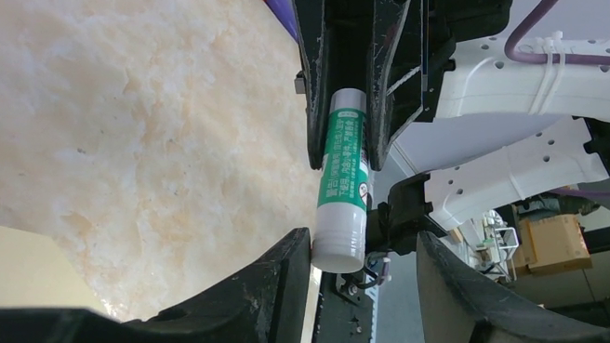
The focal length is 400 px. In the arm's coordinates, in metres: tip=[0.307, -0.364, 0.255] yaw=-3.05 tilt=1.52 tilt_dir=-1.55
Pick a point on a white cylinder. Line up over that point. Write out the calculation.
White cylinder: at (338, 236)
Going straight down, the gripper lands at: (66, 337)
Error right in the picture ≈ -0.009 m, ignoring height (the point only appears right of the landing spot because of the viewpoint)
Error up in the picture ≈ 0.000 m
Picture right, in the arm's axes = (cos(yaw), sin(yaw)) = (cos(-3.05), sin(-3.05)) = (-0.996, -0.091)
Picture up, in the arm's axes = (-sin(yaw), cos(yaw)) = (0.091, -0.996)
Move = error right · picture right + error up · picture up = -0.009 · (-0.996, -0.091) + 0.000 · (0.091, -0.996) = (0.009, 0.001) m
Target = tip + move = (0.307, -0.364) + (0.009, 0.001) = (0.316, -0.363) m
Length of the move = √(0.009² + 0.001²) = 0.009 m
Lined up before the move (within 0.02 m)? 0.009 < 0.02, so yes
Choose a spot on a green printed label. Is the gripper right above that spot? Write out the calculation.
Green printed label: at (344, 178)
Going straight down, the gripper lands at: (66, 337)
Error right in the picture ≈ -0.011 m, ignoring height (the point only appears right of the landing spot because of the viewpoint)
Error up in the picture ≈ 0.024 m
Picture right, in the arm's axes = (cos(yaw), sin(yaw)) = (cos(-3.05), sin(-3.05)) = (-0.996, -0.091)
Picture up, in the arm's axes = (-sin(yaw), cos(yaw)) = (0.091, -0.996)
Move = error right · picture right + error up · picture up = -0.011 · (-0.996, -0.091) + 0.024 · (0.091, -0.996) = (0.013, -0.023) m
Target = tip + move = (0.307, -0.364) + (0.013, -0.023) = (0.320, -0.387) m
Length of the move = √(0.013² + (-0.023)²) = 0.026 m
Lined up (within 0.02 m)? 0.026 ≥ 0.02, so no
